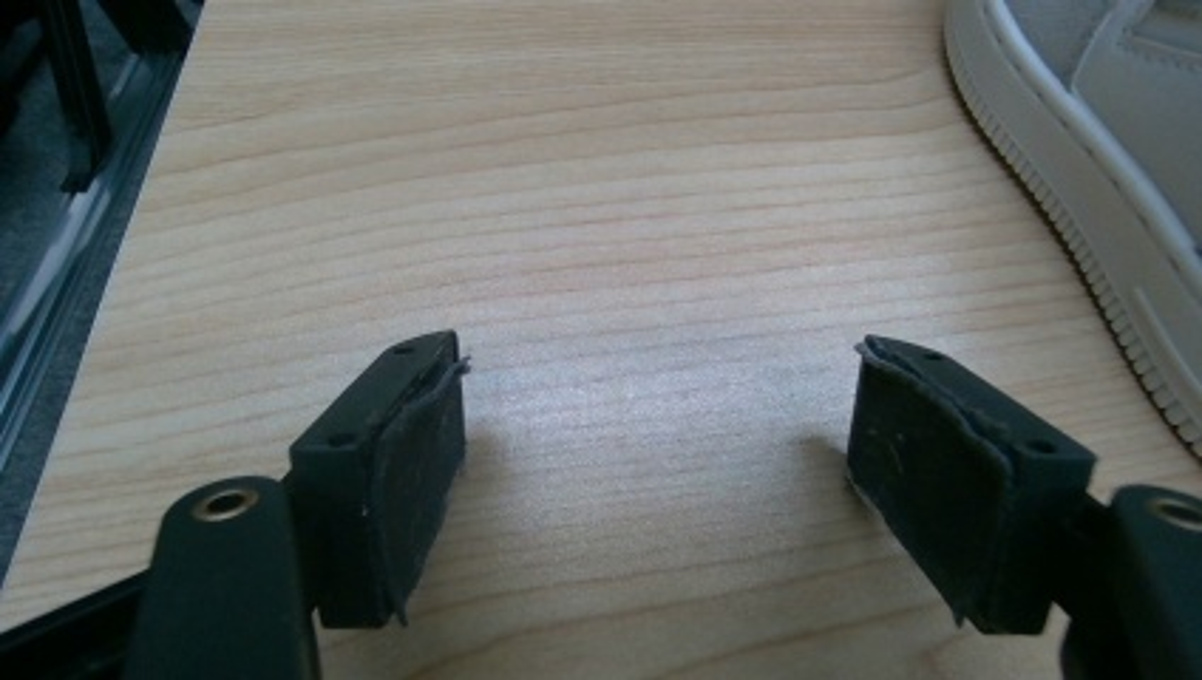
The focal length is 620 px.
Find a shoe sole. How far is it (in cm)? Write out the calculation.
Location: (1124, 233)
Edge pixels: (1062, 236), (1148, 182)
Apparent size = √((1148 - 1062)² + (236 - 182)²) = 102 px
Physical size ≈ 1.9 cm
Depth = focal length × physical size / apparent size = 620 × 1.9 / 102 = 11.5 cm
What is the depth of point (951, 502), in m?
0.070
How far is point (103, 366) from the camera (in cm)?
11.5
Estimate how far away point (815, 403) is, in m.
0.113
